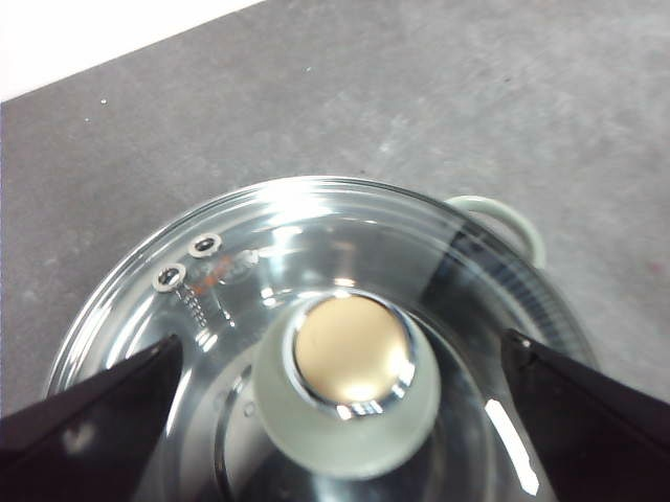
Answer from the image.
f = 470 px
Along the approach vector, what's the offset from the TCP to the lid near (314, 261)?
6.1 inches
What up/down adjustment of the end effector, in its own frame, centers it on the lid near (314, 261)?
Down: 1.4 inches
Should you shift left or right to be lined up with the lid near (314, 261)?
Left
